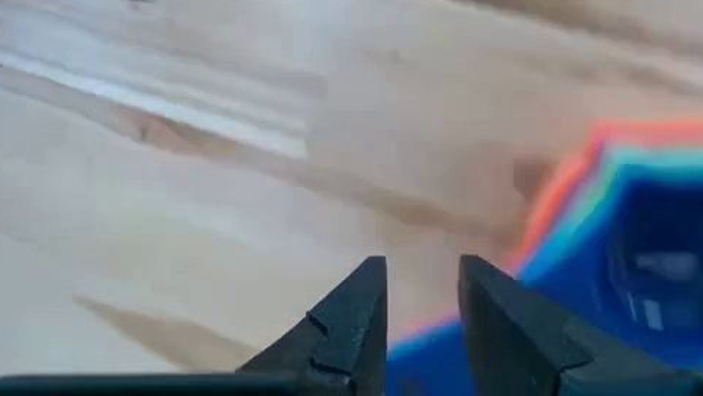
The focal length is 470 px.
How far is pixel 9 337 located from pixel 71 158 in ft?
0.350

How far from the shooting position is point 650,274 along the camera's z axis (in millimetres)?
172

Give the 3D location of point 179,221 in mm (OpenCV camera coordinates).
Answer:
(-85, 12, 239)

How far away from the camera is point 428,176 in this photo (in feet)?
0.685

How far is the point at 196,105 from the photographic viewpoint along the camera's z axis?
23.3 cm

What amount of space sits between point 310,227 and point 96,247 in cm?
11.7

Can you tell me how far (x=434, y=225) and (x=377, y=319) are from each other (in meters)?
0.136

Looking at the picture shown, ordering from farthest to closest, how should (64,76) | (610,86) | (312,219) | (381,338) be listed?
1. (64,76)
2. (312,219)
3. (610,86)
4. (381,338)

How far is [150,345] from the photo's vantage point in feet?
0.813

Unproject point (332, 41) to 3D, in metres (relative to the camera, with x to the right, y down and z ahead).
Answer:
(-0.008, -0.072, 0.215)

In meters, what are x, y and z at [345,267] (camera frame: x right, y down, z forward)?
(-0.002, 0.033, 0.221)

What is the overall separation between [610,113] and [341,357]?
178 mm

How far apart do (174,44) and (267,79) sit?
51 millimetres

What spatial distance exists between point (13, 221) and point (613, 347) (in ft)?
0.968

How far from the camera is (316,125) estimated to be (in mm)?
219

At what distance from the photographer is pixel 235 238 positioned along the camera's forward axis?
0.233 metres

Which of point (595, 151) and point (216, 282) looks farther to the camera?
point (216, 282)

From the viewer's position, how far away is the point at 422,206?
210 millimetres

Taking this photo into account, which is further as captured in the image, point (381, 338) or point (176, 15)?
point (176, 15)

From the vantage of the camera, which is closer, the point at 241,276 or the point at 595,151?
the point at 595,151

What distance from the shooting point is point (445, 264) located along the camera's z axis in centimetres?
21.0

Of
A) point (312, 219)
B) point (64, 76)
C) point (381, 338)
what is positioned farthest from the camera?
point (64, 76)

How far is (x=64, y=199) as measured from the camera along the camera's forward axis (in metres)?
0.254
